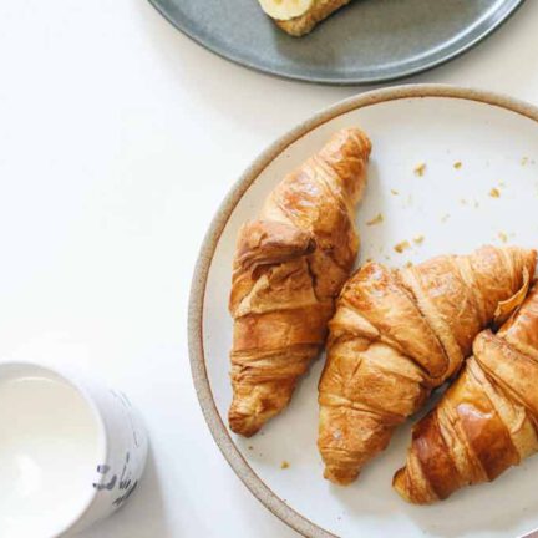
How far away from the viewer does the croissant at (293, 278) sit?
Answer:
around 683 mm
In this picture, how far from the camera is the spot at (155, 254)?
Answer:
around 746 mm
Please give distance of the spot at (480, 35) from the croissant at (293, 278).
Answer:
around 166 mm
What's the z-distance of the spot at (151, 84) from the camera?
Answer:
around 760 mm
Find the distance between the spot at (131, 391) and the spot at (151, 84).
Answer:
around 167 mm
